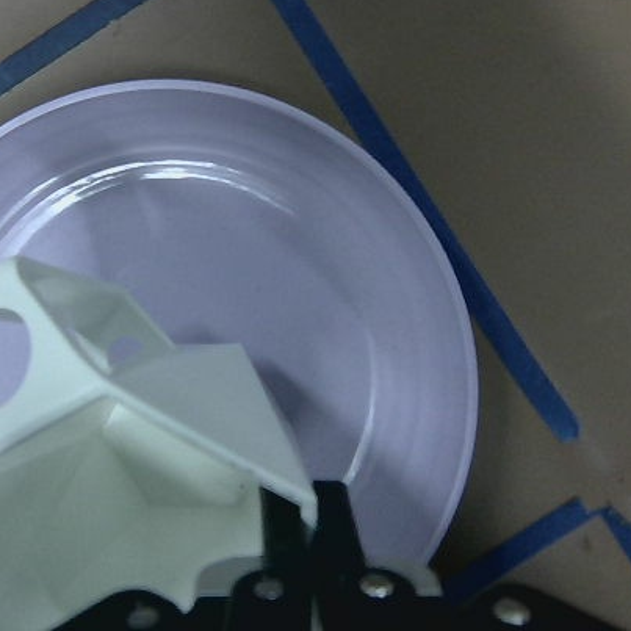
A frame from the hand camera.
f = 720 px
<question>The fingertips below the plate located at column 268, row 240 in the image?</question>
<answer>Yes.</answer>
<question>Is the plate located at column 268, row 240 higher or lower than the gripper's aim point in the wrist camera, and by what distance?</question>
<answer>Up by 0.054 m.</answer>
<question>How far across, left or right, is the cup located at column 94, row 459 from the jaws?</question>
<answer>Left by 0.057 m.</answer>
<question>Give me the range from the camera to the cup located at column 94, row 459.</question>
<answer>~0.201 m.</answer>
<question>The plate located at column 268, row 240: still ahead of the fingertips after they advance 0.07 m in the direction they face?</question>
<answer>Yes.</answer>
